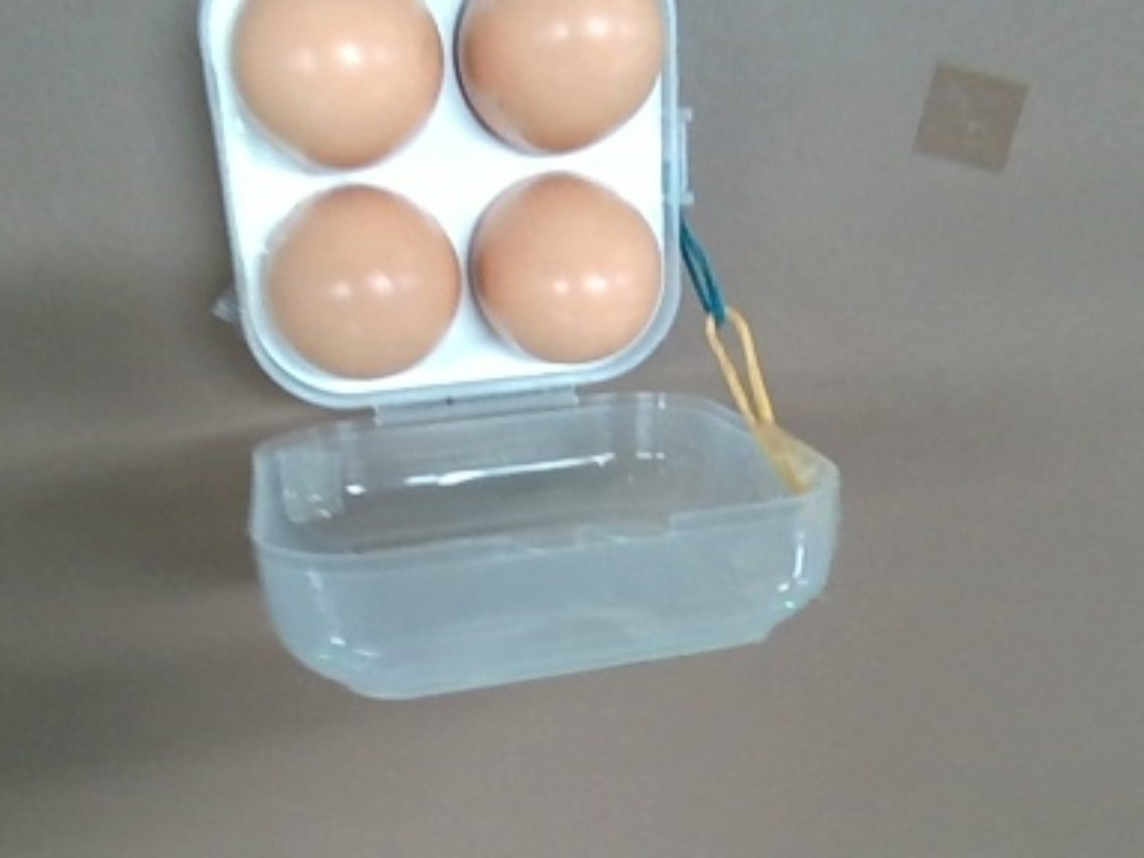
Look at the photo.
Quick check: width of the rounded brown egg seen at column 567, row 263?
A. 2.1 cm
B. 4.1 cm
B
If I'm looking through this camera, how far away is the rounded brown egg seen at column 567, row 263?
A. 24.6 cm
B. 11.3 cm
A
